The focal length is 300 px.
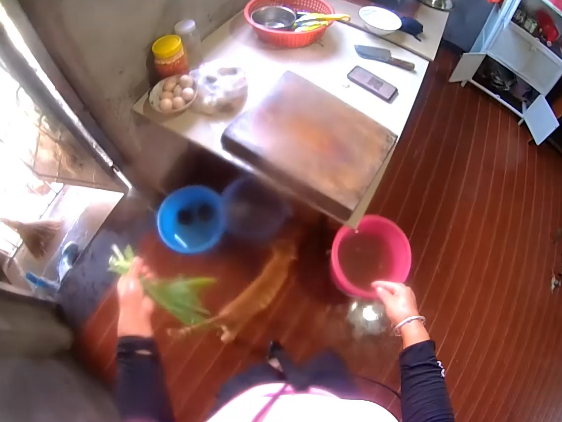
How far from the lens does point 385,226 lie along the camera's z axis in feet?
3.829

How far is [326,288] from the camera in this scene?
132.3 centimetres

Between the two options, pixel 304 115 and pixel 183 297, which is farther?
pixel 304 115

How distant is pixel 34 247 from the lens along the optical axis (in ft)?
5.181

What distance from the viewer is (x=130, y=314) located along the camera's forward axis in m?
0.415

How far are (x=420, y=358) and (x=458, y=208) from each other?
4.657ft

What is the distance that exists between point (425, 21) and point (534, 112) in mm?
1400

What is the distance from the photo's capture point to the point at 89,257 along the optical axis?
1376 mm

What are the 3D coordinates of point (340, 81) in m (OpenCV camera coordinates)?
(0.199, -0.423, 0.918)

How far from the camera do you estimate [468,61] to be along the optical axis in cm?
160.3

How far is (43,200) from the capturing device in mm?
1647

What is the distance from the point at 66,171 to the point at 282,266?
1.690 m

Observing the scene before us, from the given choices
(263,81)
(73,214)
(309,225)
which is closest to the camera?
(263,81)

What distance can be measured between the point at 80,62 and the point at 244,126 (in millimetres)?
533

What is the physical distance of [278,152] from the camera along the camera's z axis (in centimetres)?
74.7

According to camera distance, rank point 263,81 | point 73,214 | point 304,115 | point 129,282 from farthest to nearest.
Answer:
1. point 73,214
2. point 263,81
3. point 304,115
4. point 129,282

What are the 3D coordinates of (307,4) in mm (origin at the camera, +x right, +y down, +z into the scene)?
(120, -844, 1032)

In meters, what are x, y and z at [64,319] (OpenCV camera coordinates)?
(-1.085, 0.559, 1.178)

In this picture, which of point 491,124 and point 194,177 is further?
point 491,124

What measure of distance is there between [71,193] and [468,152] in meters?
2.783

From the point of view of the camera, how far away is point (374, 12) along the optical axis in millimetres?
1014

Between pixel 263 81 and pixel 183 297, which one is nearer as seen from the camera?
pixel 183 297

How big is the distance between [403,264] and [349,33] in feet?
3.044
